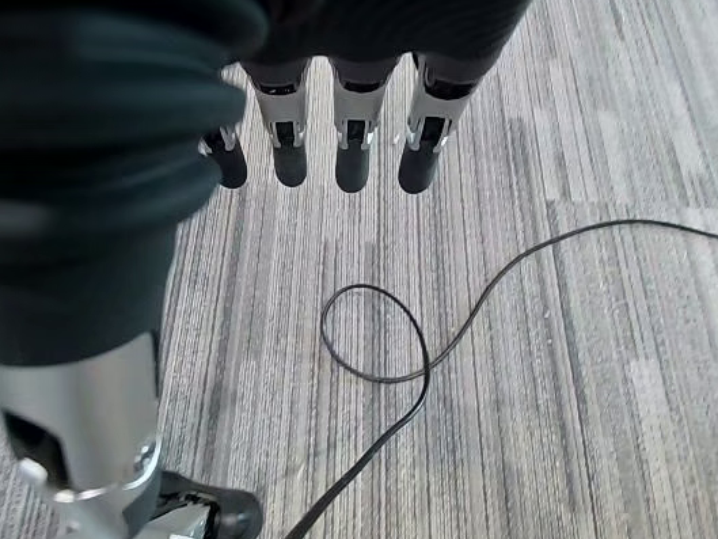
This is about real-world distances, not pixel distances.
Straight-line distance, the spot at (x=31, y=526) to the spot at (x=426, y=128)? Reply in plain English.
The distance separating the spot at (x=31, y=526) and the spot at (x=426, y=128) is roughly 505 millimetres.

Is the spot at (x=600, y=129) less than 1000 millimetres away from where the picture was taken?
Yes.

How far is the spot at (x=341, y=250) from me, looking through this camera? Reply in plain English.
The z-distance from the camera to the spot at (x=341, y=250) is 533 millimetres.

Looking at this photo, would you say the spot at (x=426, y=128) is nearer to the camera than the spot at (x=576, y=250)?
Yes.

